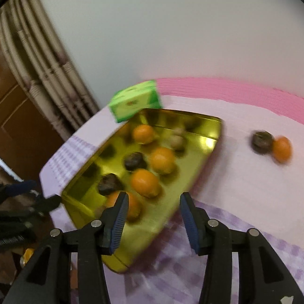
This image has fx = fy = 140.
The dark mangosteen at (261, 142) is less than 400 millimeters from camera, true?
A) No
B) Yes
B) Yes

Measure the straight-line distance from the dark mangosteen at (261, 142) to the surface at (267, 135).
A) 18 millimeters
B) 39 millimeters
A) 18 millimeters

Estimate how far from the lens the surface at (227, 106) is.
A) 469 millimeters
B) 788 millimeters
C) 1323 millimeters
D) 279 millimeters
D) 279 millimeters

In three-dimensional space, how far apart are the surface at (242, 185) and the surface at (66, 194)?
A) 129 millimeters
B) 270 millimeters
B) 270 millimeters

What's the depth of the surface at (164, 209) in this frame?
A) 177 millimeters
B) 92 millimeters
A) 177 millimeters

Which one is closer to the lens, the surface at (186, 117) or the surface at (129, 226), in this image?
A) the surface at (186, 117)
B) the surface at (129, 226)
B) the surface at (129, 226)

